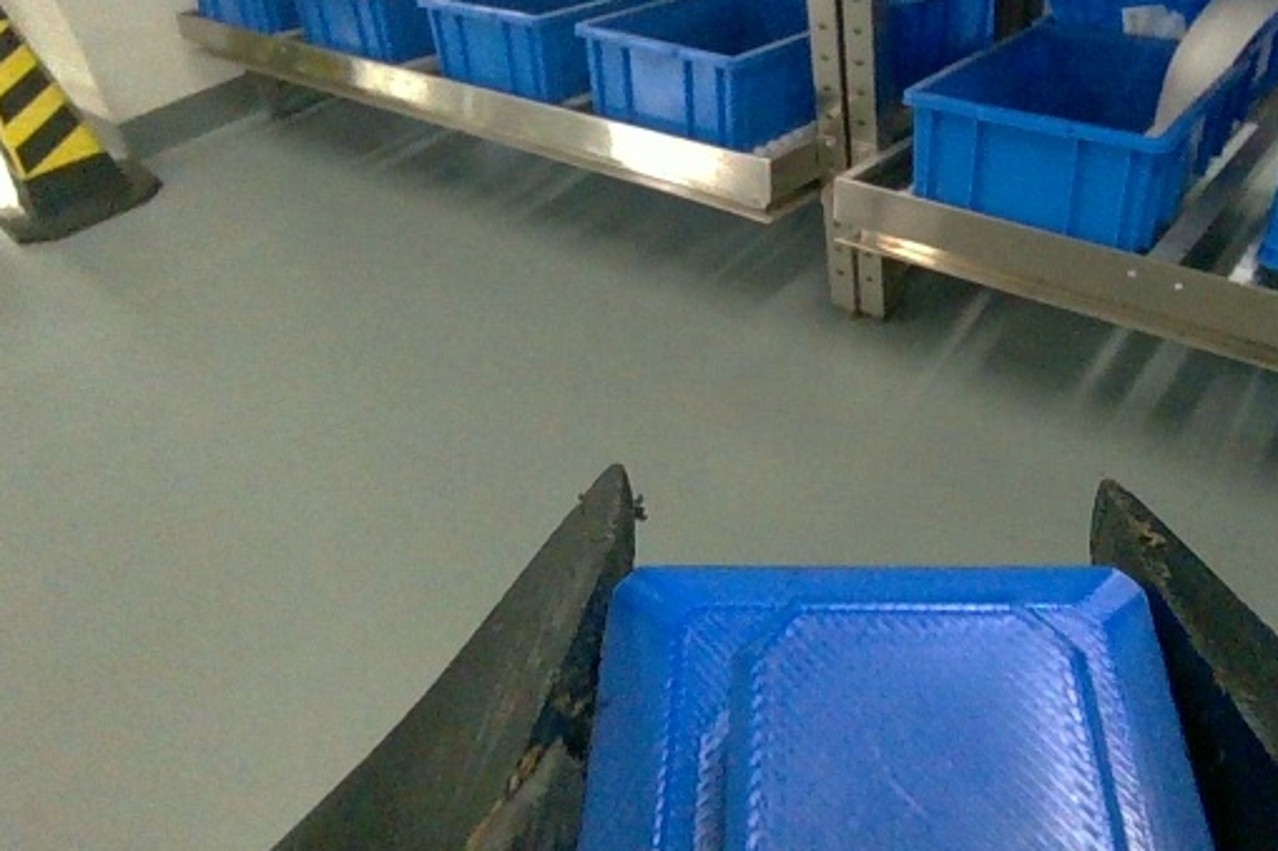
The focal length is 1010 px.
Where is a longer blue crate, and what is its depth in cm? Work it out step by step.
Location: (794, 711)
Opposite edges: (598, 714), (1176, 714)
Apparent span = 1176 - 598 = 578 px
Physical span ≈ 3.8 cm
Depth = focal length × physical span / apparent span = 1010 × 3.8 / 578 = 6.6 cm
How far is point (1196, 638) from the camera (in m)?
0.109
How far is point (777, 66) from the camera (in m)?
1.608
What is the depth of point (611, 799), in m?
0.065
